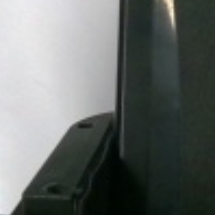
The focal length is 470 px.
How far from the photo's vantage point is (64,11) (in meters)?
0.138

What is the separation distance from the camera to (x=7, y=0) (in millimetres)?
141

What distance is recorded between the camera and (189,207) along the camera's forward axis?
0.239 feet

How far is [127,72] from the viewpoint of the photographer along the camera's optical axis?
78 mm

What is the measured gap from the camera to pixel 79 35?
137mm

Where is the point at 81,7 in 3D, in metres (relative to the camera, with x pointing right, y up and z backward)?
(-0.007, 0.028, -0.138)

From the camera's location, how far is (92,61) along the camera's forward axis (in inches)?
5.31

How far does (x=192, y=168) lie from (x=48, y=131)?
6.6 centimetres

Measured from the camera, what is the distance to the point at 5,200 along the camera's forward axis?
13.2cm

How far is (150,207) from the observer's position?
74 mm

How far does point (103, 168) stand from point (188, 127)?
15mm

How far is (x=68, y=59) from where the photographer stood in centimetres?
13.6

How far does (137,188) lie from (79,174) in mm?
11

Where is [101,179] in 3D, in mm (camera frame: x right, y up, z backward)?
(-1, -11, -73)

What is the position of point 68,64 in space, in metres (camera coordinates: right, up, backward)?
(-0.010, 0.012, -0.136)
